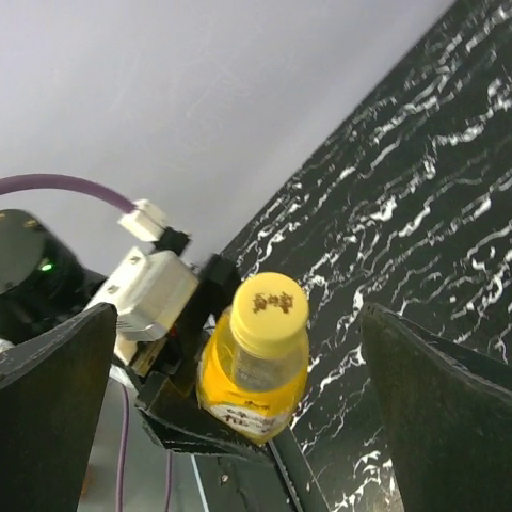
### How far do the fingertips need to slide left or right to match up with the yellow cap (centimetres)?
Right by 1.2 cm.

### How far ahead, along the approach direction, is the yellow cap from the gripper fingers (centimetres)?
1.2 cm.

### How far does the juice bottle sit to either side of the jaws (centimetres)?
Right by 0.6 cm.

